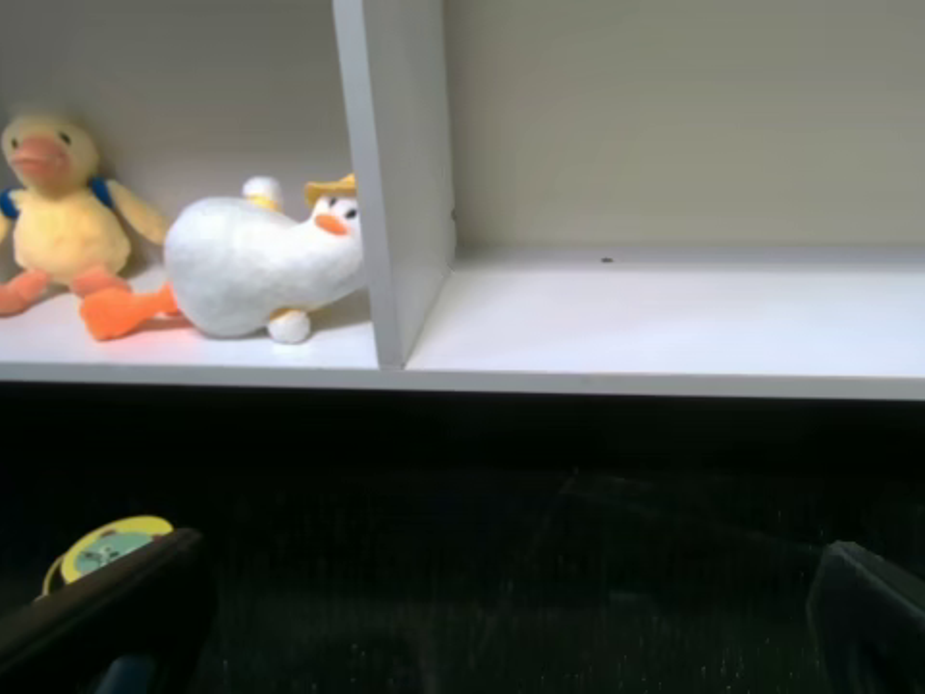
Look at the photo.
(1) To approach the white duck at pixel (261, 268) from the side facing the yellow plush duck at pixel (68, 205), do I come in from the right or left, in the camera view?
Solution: left
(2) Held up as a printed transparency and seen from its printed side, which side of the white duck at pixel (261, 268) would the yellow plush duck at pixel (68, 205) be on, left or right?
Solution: left
